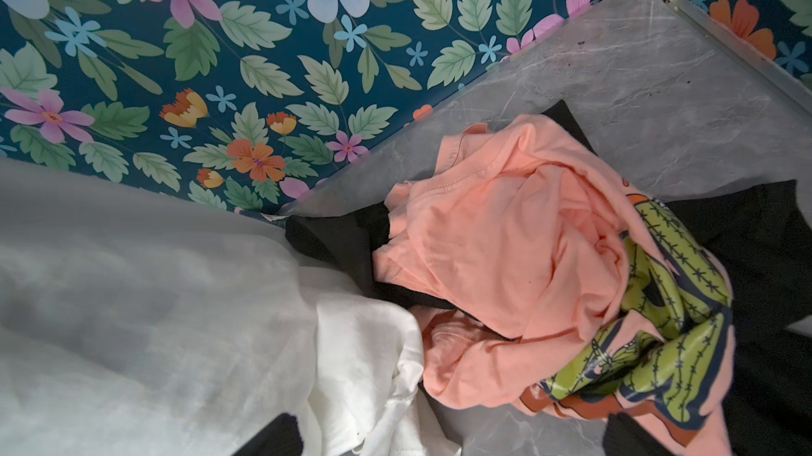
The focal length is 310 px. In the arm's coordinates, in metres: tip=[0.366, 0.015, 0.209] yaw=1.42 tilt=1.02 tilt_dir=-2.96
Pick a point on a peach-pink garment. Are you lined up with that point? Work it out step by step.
Peach-pink garment: pixel (505, 241)
Going straight down, the gripper lands at: (560, 422)
Offset right in the picture ≈ -0.005 m
Offset up in the picture ≈ 0.112 m
Picture right, in the arm's axes = (cos(yaw), sin(yaw)) = (cos(1.42), sin(1.42)) = (0.150, 0.989)
Picture up, in the arm's axes = (-sin(yaw), cos(yaw)) = (-0.989, 0.150)
Move = offset right × picture right + offset up × picture up = -0.005 × (0.150, 0.989) + 0.112 × (-0.989, 0.150) = (-0.112, 0.012) m
Goal = tip + move = (0.366, 0.015) + (-0.112, 0.012) = (0.254, 0.027) m
Length of the move = √((-0.112)² + 0.012²) = 0.113 m
Lined up (within 0.02 m)? 0.113 ≥ 0.02, so no
